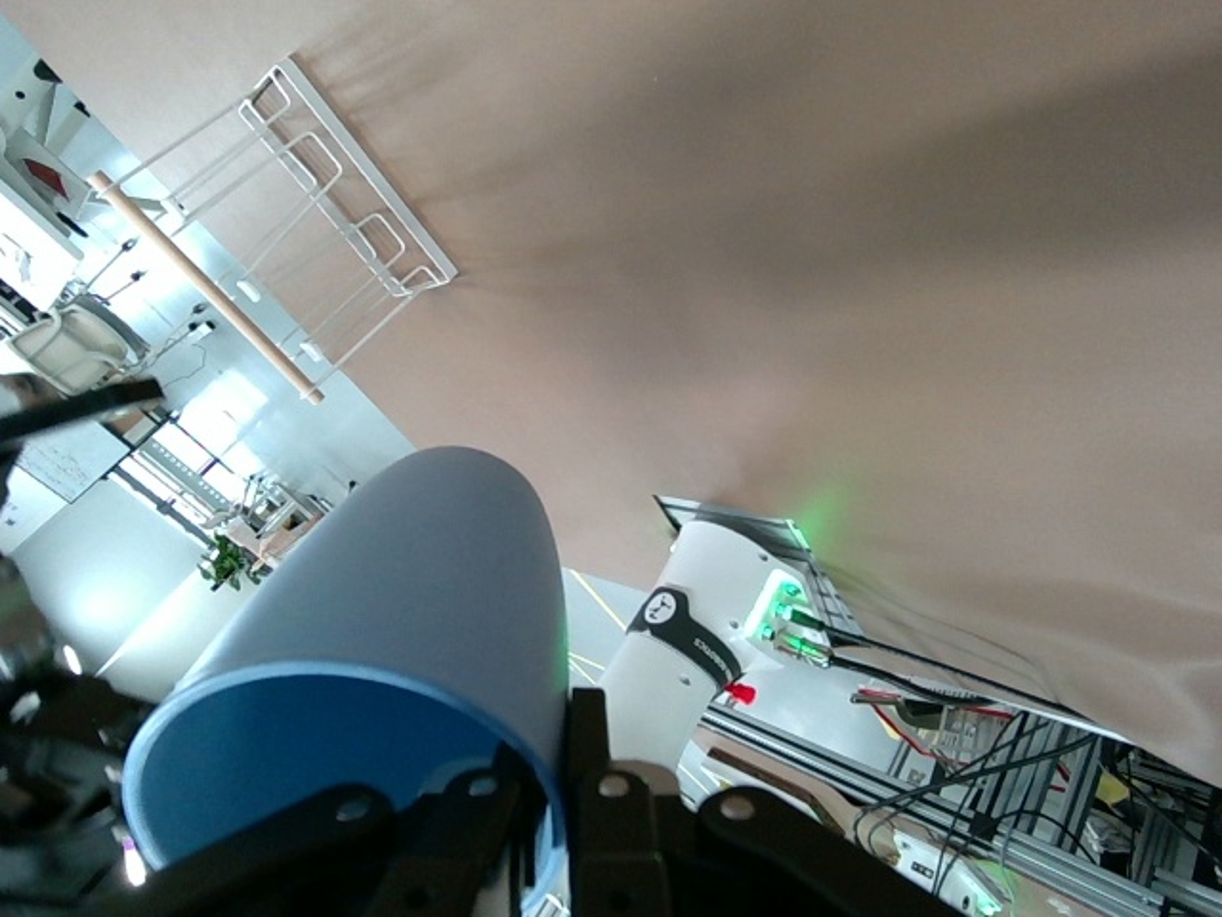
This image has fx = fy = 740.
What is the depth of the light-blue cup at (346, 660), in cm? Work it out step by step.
Actual size ≈ 6.4 cm
Opposite edges: (211, 647), (566, 682)
Size in pixels = sqrt((566 - 211)^2 + (682 - 647)^2) = 357 px
Depth = focal length * actual size / size in pixels = 740 * 6.4 / 357 = 13.3 cm
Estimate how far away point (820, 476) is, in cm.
63.0
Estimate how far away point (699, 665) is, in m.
0.715
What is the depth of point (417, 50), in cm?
51.8
